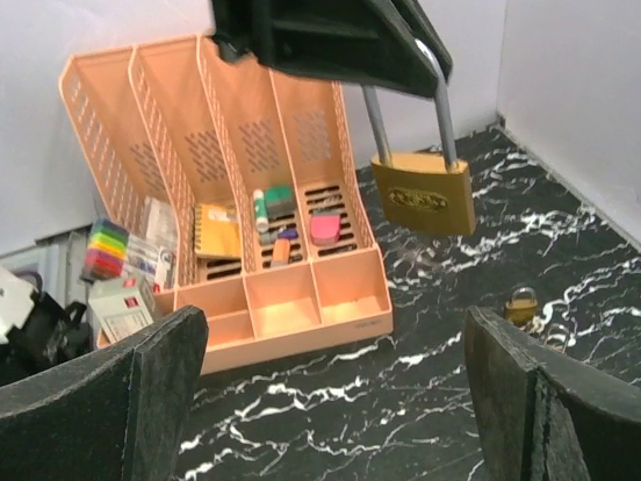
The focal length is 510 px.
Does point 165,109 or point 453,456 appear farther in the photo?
point 165,109

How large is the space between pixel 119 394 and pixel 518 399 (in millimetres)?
76

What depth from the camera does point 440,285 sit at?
0.660 meters

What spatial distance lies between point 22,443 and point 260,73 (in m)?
0.674

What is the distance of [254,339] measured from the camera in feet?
1.925

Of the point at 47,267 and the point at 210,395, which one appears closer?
the point at 210,395

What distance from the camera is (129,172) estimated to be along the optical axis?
2.460 ft

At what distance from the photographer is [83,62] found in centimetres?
65.8

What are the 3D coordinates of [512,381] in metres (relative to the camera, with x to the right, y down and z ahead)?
(0.039, 0.029, 0.098)

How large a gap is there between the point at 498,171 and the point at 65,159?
2.184 feet

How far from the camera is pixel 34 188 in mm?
777

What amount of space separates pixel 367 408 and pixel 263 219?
344 mm

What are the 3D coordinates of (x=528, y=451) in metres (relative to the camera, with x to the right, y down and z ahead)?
(0.039, 0.039, 0.089)

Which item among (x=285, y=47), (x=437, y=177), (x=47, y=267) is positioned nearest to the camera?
(x=285, y=47)

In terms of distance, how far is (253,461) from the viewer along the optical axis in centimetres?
52.5

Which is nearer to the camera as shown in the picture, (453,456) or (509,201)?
(453,456)

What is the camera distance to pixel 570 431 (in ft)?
0.236

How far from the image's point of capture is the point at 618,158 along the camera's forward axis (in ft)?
2.257

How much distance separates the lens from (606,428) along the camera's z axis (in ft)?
0.201

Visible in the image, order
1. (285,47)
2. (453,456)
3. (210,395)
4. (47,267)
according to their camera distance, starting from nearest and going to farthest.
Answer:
(285,47), (453,456), (210,395), (47,267)

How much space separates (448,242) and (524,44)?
0.371 meters

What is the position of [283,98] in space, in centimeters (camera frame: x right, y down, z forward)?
(-5.0, -20.0, 72.3)

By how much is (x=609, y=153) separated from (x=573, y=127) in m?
0.079
